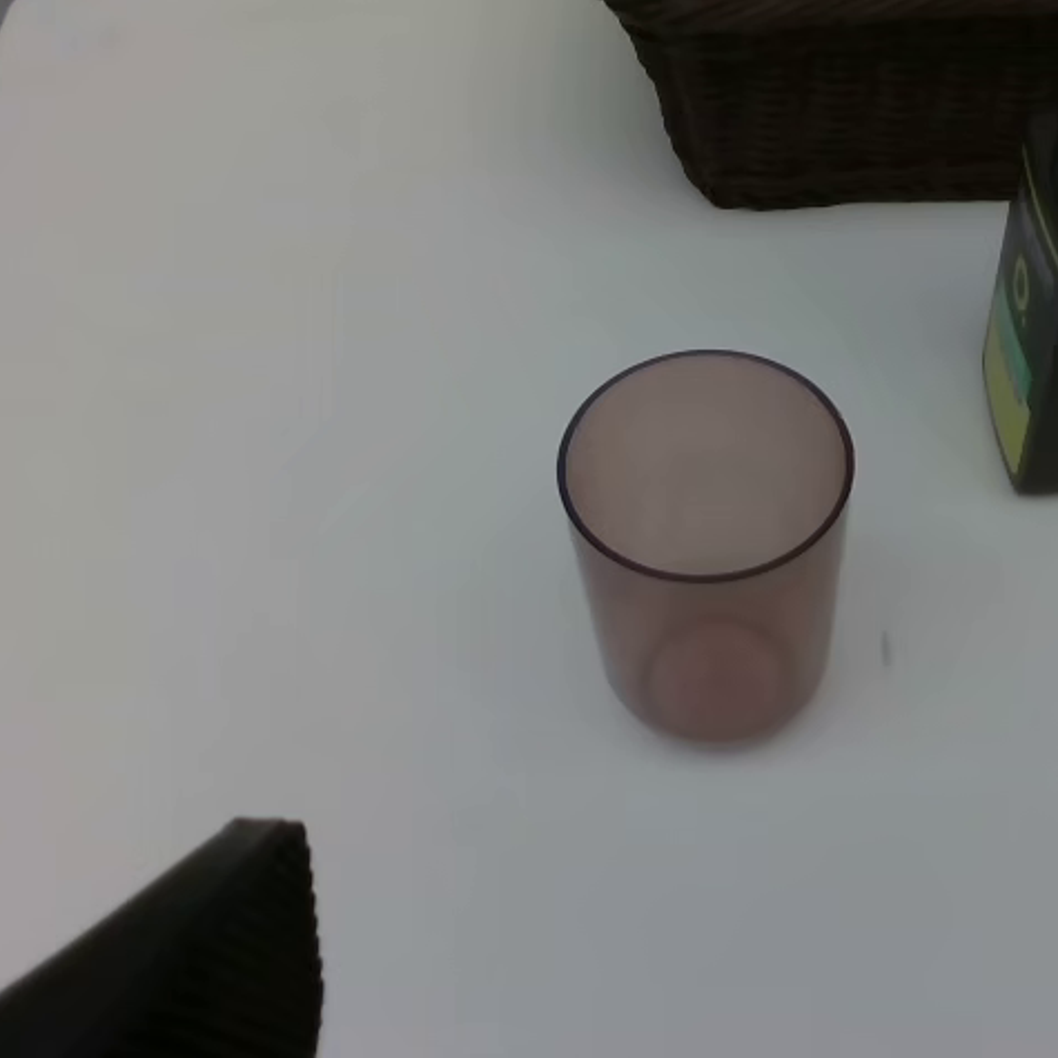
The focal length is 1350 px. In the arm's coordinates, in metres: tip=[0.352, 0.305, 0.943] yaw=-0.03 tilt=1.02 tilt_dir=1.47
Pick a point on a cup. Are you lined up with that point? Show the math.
Cup: at (707, 546)
Where the gripper would land if it went straight down: below the image
Error right in the image ≈ 0.018 m
Error up in the image ≈ 0.164 m
Image right, in the arm's axes = (cos(yaw), sin(yaw)) = (cos(-0.03), sin(-0.03)) = (1.000, -0.030)
Image up, in the arm's axes = (-sin(yaw), cos(yaw)) = (0.030, 1.000)
Move = error right × image right + error up × image up = 0.018 × (1.000, -0.030) + 0.164 × (0.030, 1.000) = (0.023, 0.163) m
New position = tip + move = (0.352, 0.305) + (0.023, 0.163) = (0.375, 0.468) m
Distance to move = √(0.023² + 0.163²) = 0.165 m
Lined up (within 0.02 m)? 0.165 ≥ 0.02, so no
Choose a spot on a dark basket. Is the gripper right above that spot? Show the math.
Dark basket: at (987, 92)
Where the gripper would land if it went straight down: below the image
Error right in the image ≈ 0.116 m
Error up in the image ≈ 0.354 m
Image right, in the arm's axes = (cos(yaw), sin(yaw)) = (cos(-0.03), sin(-0.03)) = (1.000, -0.030)
Image up, in the arm's axes = (-sin(yaw), cos(yaw)) = (0.030, 1.000)
Move = error right × image right + error up × image up = 0.116 × (1.000, -0.030) + 0.354 × (0.030, 1.000) = (0.127, 0.351) m
New position = tip + move = (0.352, 0.305) + (0.127, 0.351) = (0.479, 0.656) m
Distance to move = √(0.127² + 0.351²) = 0.373 m
Lined up (within 0.02 m)? 0.373 ≥ 0.02, so no
